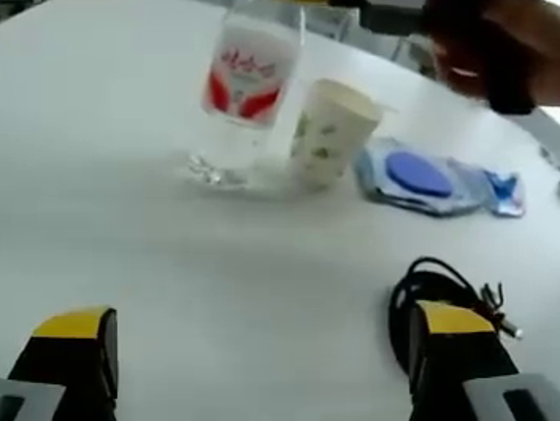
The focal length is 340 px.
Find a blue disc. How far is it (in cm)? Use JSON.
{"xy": [418, 173], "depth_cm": 37.1}
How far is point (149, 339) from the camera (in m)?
0.14
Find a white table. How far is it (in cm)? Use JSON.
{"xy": [76, 173], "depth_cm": 21.8}
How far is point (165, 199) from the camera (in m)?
0.23
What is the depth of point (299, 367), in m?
0.15
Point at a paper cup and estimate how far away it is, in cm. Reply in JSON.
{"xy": [330, 131], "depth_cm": 26.3}
